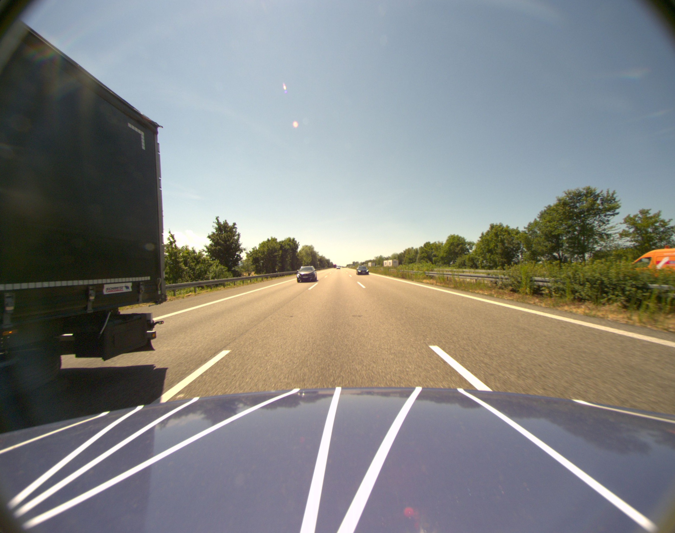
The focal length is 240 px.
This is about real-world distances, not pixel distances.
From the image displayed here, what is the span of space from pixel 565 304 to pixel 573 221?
31912 mm

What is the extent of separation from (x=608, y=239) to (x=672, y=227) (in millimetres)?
7708

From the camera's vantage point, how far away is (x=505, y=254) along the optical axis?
42790 mm

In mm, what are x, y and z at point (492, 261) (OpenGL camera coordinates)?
(35588, 1661, -54844)

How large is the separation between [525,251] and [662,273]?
43424 mm

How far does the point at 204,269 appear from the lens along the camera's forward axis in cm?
2306

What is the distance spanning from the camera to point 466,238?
6516 centimetres

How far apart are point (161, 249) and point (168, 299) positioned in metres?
0.88

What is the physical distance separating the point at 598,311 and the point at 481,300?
360 centimetres

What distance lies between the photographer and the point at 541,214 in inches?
1392

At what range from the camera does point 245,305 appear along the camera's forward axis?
34.7 feet

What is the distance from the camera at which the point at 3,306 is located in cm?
210

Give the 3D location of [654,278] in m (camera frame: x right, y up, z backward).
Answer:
(8.91, -0.27, -6.69)

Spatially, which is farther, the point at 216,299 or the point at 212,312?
the point at 216,299

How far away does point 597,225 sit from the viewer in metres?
28.6

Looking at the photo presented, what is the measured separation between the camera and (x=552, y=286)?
8814 mm

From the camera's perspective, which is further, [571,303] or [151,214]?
[571,303]

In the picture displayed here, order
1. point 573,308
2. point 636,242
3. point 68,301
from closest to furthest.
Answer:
point 68,301
point 573,308
point 636,242

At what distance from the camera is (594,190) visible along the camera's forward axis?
28.4 m

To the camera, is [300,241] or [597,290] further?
[300,241]

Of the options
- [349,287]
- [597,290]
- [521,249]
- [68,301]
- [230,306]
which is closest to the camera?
[68,301]

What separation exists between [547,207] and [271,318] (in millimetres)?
38691

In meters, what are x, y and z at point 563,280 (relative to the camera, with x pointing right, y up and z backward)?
(7.93, -0.41, -8.37)
